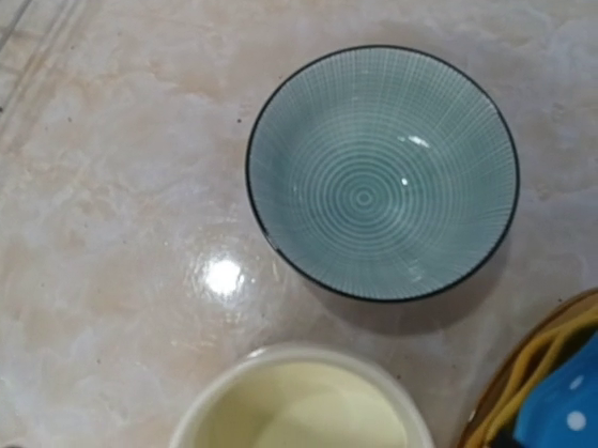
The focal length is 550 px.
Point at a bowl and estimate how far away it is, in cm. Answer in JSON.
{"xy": [382, 169], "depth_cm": 26.0}
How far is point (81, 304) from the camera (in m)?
0.28
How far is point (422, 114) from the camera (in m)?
0.25
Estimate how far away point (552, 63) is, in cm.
28.3
